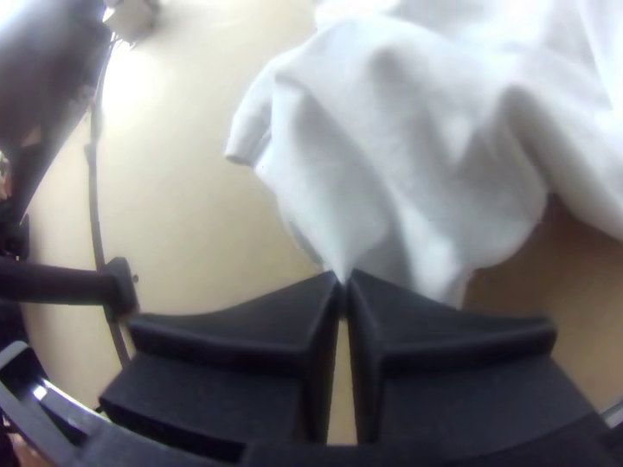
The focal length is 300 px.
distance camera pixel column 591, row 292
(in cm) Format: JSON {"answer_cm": 10.4}
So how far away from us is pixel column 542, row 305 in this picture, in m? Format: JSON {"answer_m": 0.115}
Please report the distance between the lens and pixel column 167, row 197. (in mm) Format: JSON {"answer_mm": 203}
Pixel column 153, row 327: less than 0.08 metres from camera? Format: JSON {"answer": true}
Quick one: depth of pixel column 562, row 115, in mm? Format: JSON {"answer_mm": 96}
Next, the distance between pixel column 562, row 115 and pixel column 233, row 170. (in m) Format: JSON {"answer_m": 0.193}
